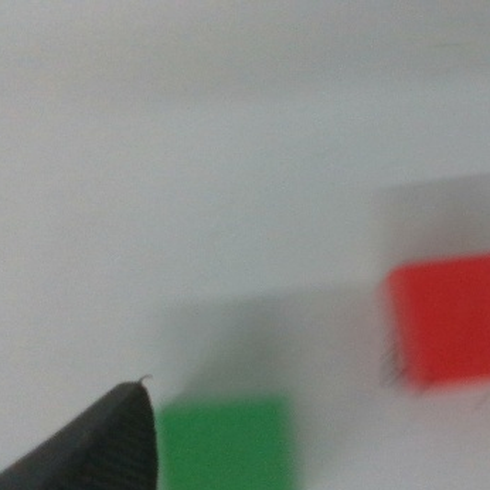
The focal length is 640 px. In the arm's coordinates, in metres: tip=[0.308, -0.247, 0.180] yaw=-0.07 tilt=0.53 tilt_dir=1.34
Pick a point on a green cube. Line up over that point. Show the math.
Green cube: pixel (225, 453)
Where the gripper would land: (313, 386)
Gap right in the image ~ -0.035 m
Gap up in the image ~ -0.022 m
Image right, in the arm's axes = (cos(yaw), sin(yaw)) = (cos(-0.07), sin(-0.07)) = (0.998, -0.070)
Image up, in the arm's axes = (-sin(yaw), cos(yaw)) = (0.070, 0.998)
Move = gap right * image right + gap up * image up = -0.035 * (0.998, -0.070) + (-0.022) * (0.070, 0.998) = (-0.036, -0.020) m
Target = tip + move = (0.308, -0.247) + (-0.036, -0.020) = (0.272, -0.267) m
Distance to move = sqrt((-0.036)**2 + (-0.020)**2) = 0.041 m
Lined up before the move (within 0.02 m)? 0.041 >= 0.02, so no
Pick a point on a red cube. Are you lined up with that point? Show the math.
Red cube: pixel (465, 313)
Where the gripper would land: (313, 386)
Gap right in the image ~ 0.056 m
Gap up in the image ~ 0.028 m
Image right, in the arm's axes = (cos(yaw), sin(yaw)) = (cos(-0.07), sin(-0.07)) = (0.998, -0.070)
Image up, in the arm's axes = (-sin(yaw), cos(yaw)) = (0.070, 0.998)
Move = gap right * image right + gap up * image up = 0.056 * (0.998, -0.070) + 0.028 * (0.070, 0.998) = (0.058, 0.024) m
Target = tip + move = (0.308, -0.247) + (0.058, 0.024) = (0.366, -0.223) m
Distance to move = sqrt(0.058**2 + 0.024**2) = 0.063 m
Lined up (within 0.02 m)? 0.063 >= 0.02, so no
